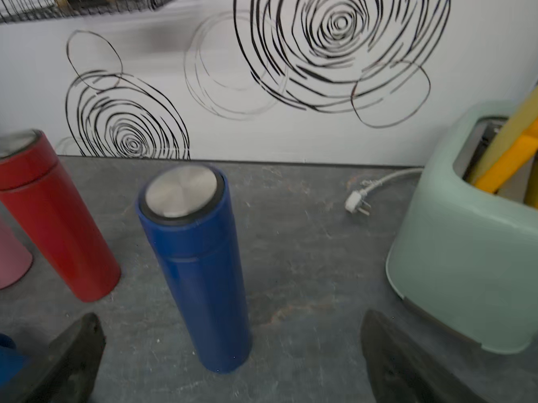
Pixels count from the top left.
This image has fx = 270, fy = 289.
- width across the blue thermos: 0.057 m
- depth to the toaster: 0.226 m
